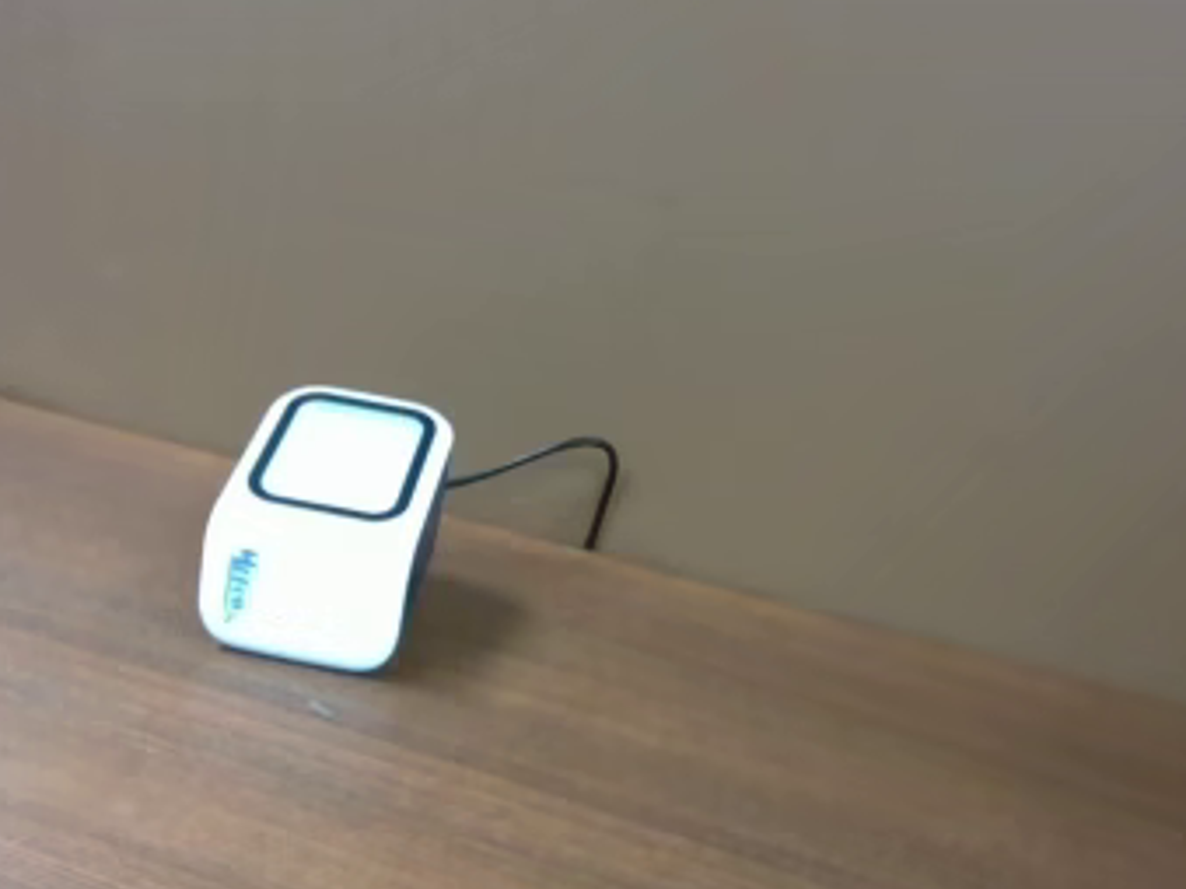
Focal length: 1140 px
the white barcode scanner depth = 49.6cm
breadth of the white barcode scanner = 9.4cm
